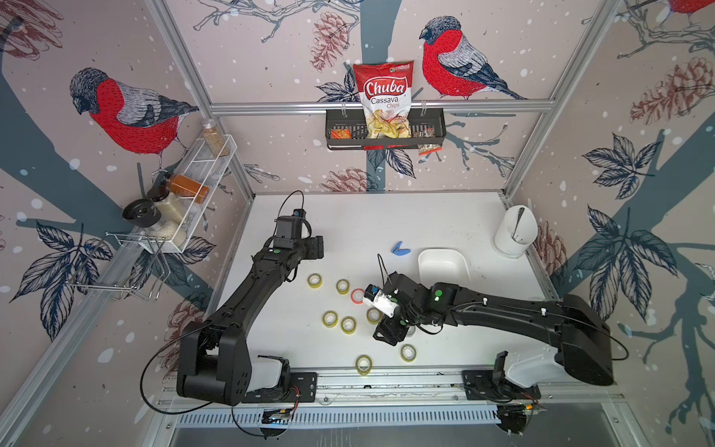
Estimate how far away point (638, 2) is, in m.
0.669
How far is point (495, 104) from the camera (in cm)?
93.4
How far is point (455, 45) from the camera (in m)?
0.831
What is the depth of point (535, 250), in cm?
108.0
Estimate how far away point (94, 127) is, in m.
0.587
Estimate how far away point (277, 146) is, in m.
1.094
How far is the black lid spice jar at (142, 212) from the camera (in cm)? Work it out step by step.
Edge pixels: (135, 226), (148, 199)
Real size ≈ 6.3 cm
Apparent size = √((148 - 135)² + (226 - 199)²) = 30 px
Focal length ≈ 270 px
Distance = focal length · real size / apparent size = 270 · 6.3 / 30 = 56.7 cm
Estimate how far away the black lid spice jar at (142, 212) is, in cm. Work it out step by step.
Edge pixels: (126, 204), (159, 221)
Real size ≈ 8.0 cm
Apparent size = √((159 - 126)² + (221 - 204)²) = 37 px
Distance = focal length · real size / apparent size = 270 · 8.0 / 37 = 58.4 cm
